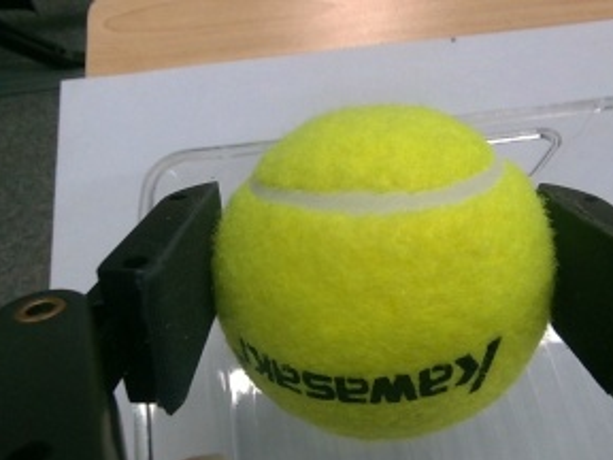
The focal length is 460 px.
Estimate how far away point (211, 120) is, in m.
0.219
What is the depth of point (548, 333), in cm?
17.9
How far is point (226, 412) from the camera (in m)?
0.160
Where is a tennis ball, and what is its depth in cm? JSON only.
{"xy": [382, 260], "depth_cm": 7.8}
